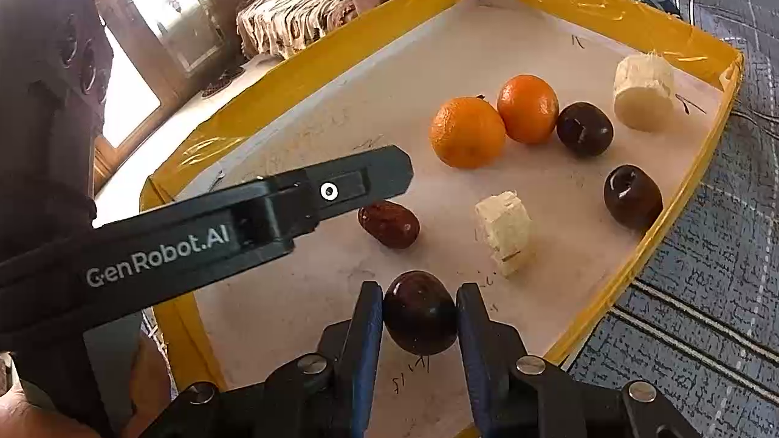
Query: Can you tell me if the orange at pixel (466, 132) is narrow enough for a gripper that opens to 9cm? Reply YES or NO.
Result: YES.
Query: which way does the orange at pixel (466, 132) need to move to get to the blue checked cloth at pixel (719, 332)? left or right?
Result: Right.
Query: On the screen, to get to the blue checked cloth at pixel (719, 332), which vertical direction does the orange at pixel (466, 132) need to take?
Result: Down.
